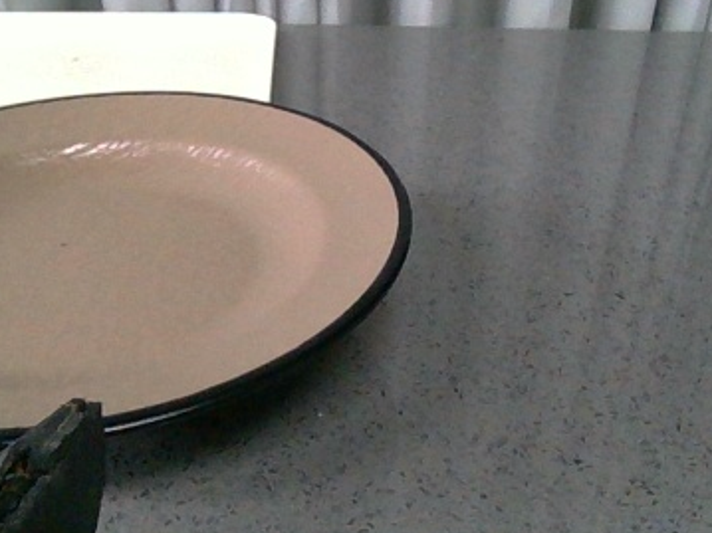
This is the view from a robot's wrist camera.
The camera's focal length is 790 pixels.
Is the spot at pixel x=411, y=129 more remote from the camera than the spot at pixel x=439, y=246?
Yep

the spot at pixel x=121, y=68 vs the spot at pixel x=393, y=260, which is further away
The spot at pixel x=121, y=68

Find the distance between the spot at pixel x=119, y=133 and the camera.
351 mm

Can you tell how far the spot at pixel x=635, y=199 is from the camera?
402 mm

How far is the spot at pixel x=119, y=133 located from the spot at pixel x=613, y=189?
248 mm

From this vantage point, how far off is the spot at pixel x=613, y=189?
411 mm

